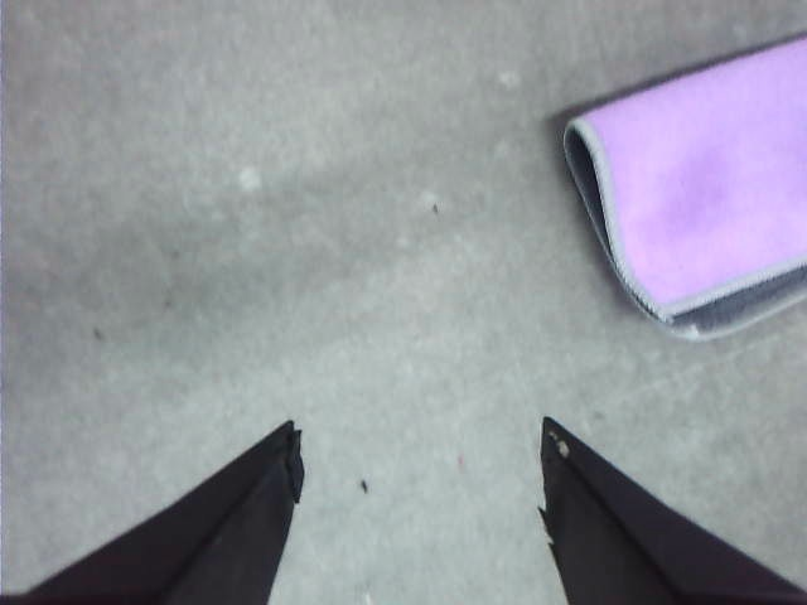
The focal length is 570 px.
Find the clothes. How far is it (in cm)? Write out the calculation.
Position in the image: (705, 190)
Endpoints: (678, 77), (762, 317)
Size in the image = √((762 - 678)² + (317 - 77)²) = 254 px
Real size ≈ 12.2 cm
Distance = focal length × real size / size in the image = 570 × 12.2 / 254 = 27.4 cm
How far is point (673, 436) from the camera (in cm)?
28.3
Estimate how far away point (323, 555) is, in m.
0.247
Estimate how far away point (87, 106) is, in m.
0.234
